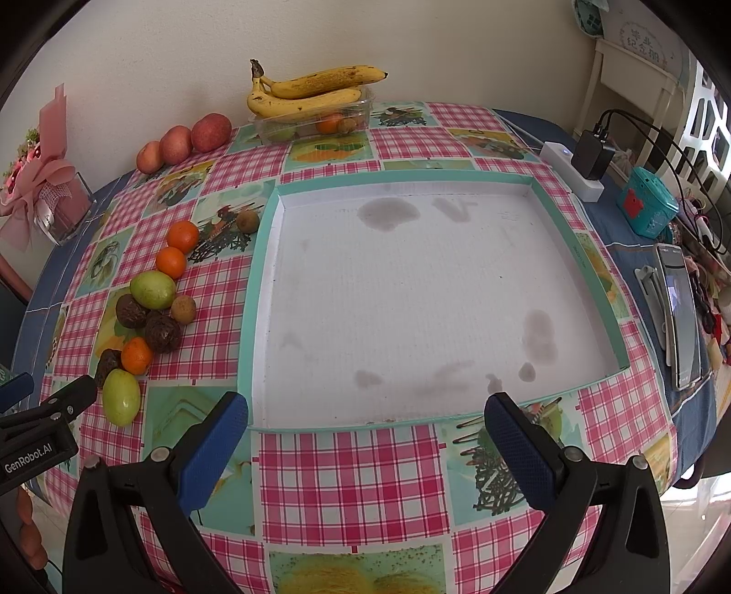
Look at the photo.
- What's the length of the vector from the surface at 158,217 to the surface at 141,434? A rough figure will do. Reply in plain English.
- roughly 304mm
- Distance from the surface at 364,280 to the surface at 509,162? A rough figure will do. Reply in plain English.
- The distance is about 276mm.
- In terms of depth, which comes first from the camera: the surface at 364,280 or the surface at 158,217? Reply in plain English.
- I'd say the surface at 364,280.
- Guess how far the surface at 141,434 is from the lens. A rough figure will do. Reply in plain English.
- Looks like 173mm.
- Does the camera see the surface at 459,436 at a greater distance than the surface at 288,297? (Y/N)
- N
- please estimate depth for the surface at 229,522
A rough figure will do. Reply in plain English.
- I'd say 143mm.
